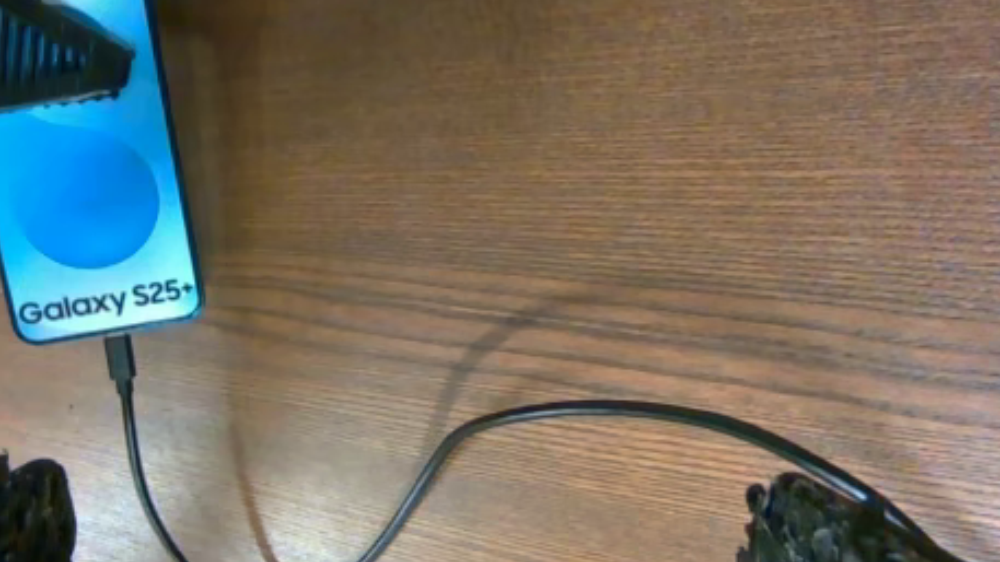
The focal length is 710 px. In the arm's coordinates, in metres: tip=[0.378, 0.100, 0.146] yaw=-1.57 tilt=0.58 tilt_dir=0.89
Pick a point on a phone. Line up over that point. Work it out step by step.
Phone: pixel (75, 160)
Going straight down, the gripper lands at: (638, 319)
Offset right in the image ≈ -0.204 m
Offset up in the image ≈ 0.052 m
Image right, in the arm's axes = (cos(yaw), sin(yaw)) = (cos(-1.57), sin(-1.57)) = (0.001, -1.000)
Image up, in the arm's axes = (-sin(yaw), cos(yaw)) = (1.000, 0.001)
Move = offset right × image right + offset up × image up = -0.204 × (0.001, -1.000) + 0.052 × (1.000, 0.001) = (0.052, 0.204) m
New position = tip + move = (0.378, 0.100) + (0.052, 0.204) = (0.430, 0.304) m
Distance to move = √(0.052² + 0.204²) = 0.211 m
Lined up before moving (within 0.02 m)? 0.211 ≥ 0.02, so no
